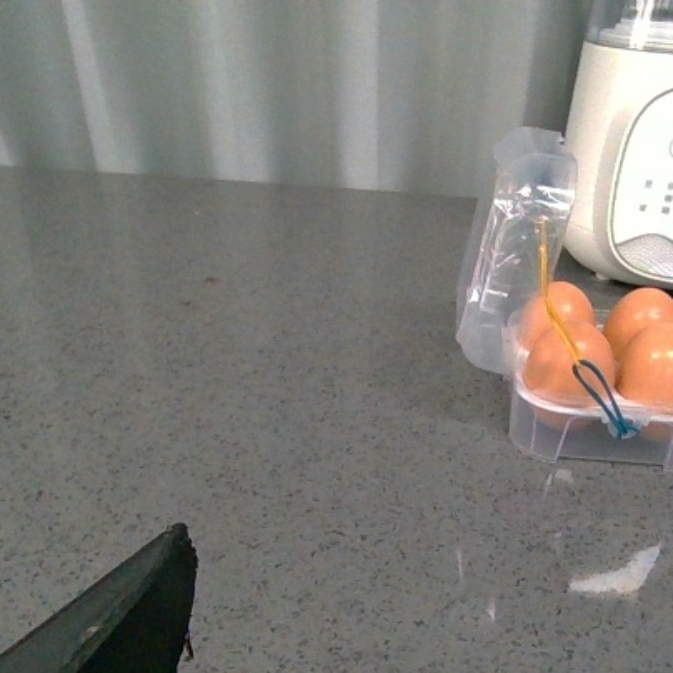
| fingertip plane to the egg near (645,307) | 0.247 m |
| left/right shift for the egg near (645,307) | 0.116 m to the right |
